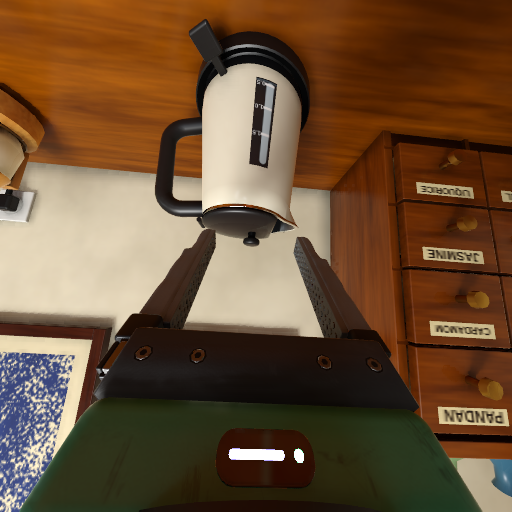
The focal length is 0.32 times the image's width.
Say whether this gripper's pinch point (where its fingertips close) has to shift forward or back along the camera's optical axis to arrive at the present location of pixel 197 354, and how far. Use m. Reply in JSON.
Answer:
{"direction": "back", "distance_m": 0.114}

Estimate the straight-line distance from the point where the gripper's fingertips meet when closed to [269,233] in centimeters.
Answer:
12.4

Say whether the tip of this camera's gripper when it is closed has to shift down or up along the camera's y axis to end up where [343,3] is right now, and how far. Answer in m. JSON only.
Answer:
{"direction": "up", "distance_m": 0.256}

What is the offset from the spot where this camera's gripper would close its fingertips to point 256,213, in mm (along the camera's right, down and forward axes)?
(1, -37, 52)

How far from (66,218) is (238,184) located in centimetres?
55.9

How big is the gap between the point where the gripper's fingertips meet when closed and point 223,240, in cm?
35.9

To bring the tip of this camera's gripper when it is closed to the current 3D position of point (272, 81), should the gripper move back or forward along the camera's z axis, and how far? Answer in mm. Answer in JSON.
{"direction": "forward", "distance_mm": 65}

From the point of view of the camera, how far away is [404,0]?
195 millimetres

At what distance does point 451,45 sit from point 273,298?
0.492m

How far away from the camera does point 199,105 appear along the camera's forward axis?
30.0cm

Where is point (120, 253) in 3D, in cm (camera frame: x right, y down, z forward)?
(-35.5, -0.7, 49.1)

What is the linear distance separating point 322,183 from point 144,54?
43.8 cm

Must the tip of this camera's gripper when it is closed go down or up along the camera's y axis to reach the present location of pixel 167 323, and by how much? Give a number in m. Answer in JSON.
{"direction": "down", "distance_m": 0.040}

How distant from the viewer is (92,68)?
277 mm

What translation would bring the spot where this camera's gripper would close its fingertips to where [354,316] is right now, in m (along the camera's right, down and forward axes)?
(0.046, 0.041, -0.081)

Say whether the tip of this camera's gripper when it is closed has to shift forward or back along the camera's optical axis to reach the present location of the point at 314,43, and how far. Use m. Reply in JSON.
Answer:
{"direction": "forward", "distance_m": 0.065}

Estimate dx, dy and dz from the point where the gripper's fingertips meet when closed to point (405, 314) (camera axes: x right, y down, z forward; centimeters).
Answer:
(22.7, 10.1, 11.7)

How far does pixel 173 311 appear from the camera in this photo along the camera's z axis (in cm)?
8.0

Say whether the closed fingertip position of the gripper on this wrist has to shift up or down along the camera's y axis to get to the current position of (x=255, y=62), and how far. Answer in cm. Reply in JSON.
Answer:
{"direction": "up", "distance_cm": 22.5}

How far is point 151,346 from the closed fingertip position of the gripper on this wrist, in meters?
0.123
